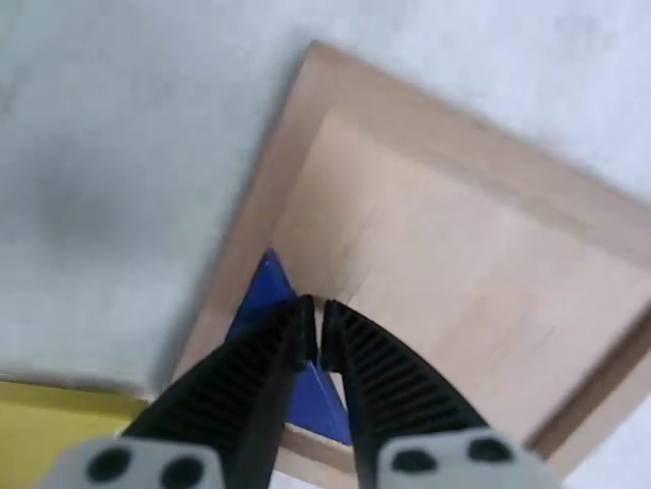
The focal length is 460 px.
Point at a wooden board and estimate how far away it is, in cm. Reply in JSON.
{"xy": [495, 257], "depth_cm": 12.4}
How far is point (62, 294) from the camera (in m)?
0.133
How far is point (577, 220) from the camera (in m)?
0.120
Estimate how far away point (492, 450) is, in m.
0.076
